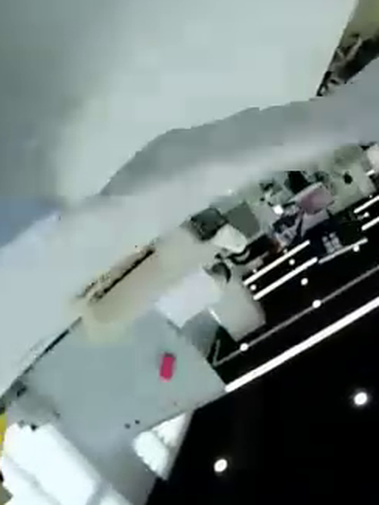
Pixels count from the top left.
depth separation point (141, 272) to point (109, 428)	0.52m.
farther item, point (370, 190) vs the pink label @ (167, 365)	Point (370, 190).
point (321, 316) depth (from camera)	4.87m.
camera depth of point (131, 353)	1.27m.
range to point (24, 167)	0.20m.
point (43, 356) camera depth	1.38m.
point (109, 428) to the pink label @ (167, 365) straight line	0.51m.
